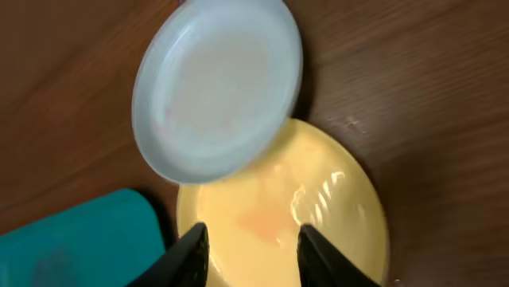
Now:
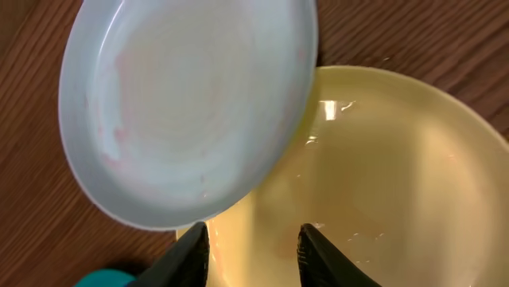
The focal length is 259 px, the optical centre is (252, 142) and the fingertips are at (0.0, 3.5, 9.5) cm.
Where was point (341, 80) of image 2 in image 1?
[308, 131]
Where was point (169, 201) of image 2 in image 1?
[183, 165]
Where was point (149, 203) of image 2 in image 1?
[171, 162]
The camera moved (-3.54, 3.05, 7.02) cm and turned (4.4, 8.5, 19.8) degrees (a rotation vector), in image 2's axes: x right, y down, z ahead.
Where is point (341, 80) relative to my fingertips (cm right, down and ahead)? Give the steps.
Same point in image 1: (308, 131)
Lens distortion: small
With the camera's turn undone = (308, 131) rotated by (-4.4, -8.5, -19.8) degrees = (266, 139)
Parallax in x = 266 - 341 = -75 px
Pixels from centre = 266 - 252 = 14 px
Depth = (focal length * move right - pixels from centre * move ahead) / parallax = (259 * (-3.54) - 14 * 7.02) / (-75) = (-916.86 - 98.28) / (-75) = -1015.14 / (-75) = 13.5 cm
Right of the camera = (x - centre x) * depth / focal length = (341 - 252) * 13.5 / 259 = 4.6 cm
Down from the camera = (y - centre y) * depth / focal length = (80 - 142) * 13.5 / 259 = -3.2 cm
Offset = (right, down, depth) - fingertips = (4.6, -3.2, 13.5) - (0.0, 3.5, 9.5) = (4.6, -6.7, 4.0) cm
If I closed now, would that point be between the fingertips? no
